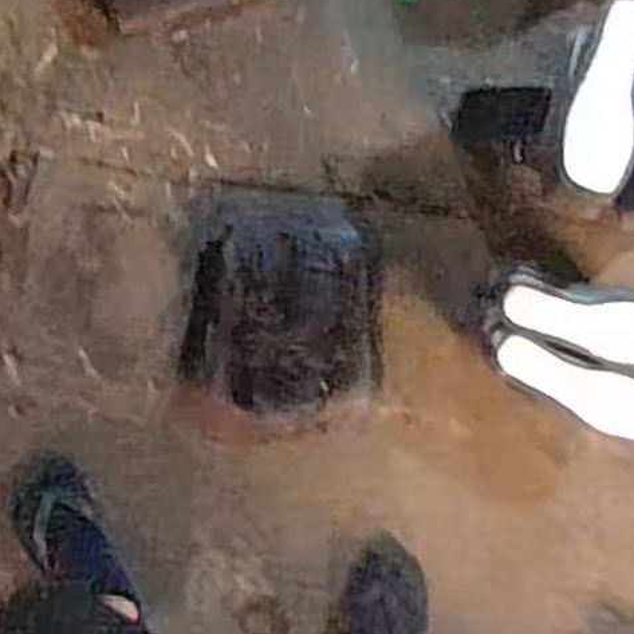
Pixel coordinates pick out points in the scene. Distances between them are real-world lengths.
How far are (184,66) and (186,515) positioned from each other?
0.616m

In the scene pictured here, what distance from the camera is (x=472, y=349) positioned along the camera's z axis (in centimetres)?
139.2

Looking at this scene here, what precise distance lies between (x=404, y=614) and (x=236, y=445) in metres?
0.321

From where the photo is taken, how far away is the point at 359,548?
1.411 metres

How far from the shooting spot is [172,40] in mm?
1376

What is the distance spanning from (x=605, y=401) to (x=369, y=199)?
41.7 cm

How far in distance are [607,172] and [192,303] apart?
23.02 inches

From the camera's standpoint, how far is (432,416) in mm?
1408

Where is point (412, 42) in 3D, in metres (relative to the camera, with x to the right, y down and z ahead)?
(0.140, -0.403, 1.415)

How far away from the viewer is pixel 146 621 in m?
1.351

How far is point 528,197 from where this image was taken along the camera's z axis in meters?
1.378

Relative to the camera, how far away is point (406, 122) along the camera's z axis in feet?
4.621

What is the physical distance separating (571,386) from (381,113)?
46.7cm

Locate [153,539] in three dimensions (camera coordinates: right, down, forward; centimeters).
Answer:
(-21.6, 28.9, 136.9)

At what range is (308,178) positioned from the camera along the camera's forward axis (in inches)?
54.99

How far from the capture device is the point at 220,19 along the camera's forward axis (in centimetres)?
139.1

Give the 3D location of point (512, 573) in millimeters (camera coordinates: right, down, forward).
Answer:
(269, 345, 1420)

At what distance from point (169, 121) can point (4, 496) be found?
548mm
